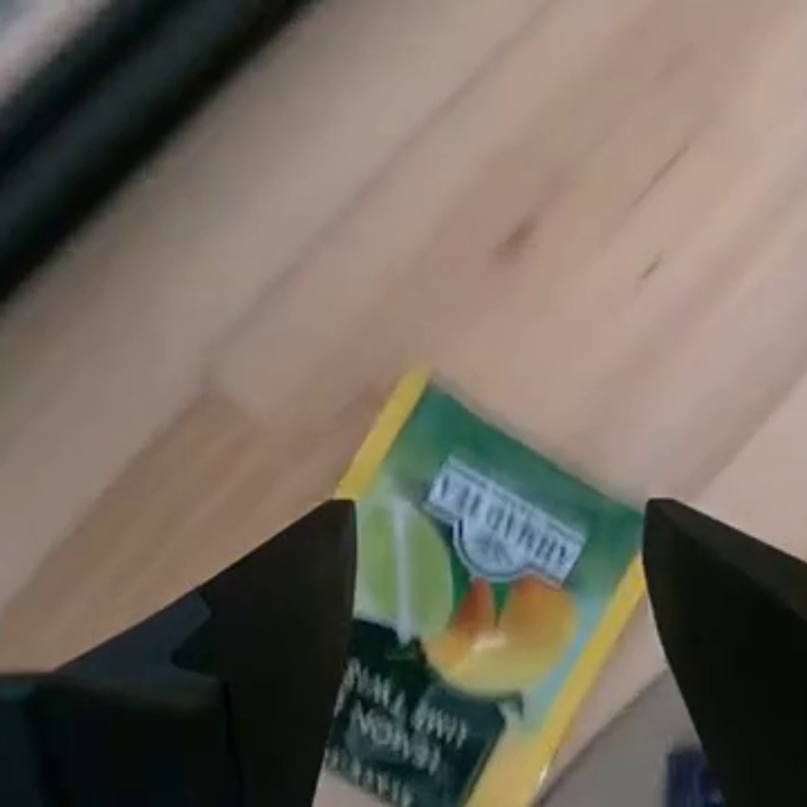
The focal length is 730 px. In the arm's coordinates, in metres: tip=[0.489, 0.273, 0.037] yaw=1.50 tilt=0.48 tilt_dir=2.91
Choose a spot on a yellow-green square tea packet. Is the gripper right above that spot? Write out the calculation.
Yellow-green square tea packet: pixel (471, 604)
Going straight down, the gripper lands at: (475, 527)
Error right in the picture ≈ -0.001 m
Error up in the picture ≈ -0.015 m
Picture right, in the arm's axes = (cos(yaw), sin(yaw)) = (cos(1.50), sin(1.50)) = (0.071, 0.997)
Picture up, in the arm's axes = (-sin(yaw), cos(yaw)) = (-0.997, 0.071)
Move = error right * picture right + error up * picture up = -0.001 * (0.071, 0.997) + (-0.015) * (-0.997, 0.071) = (0.015, -0.002) m
Goal = tip + move = (0.489, 0.273) + (0.015, -0.002) = (0.504, 0.271) m
Length of the move = sqrt(0.015^2 + (-0.002)^2) = 0.015 m
Lined up (within 0.02 m)? 0.015 < 0.02, so yes
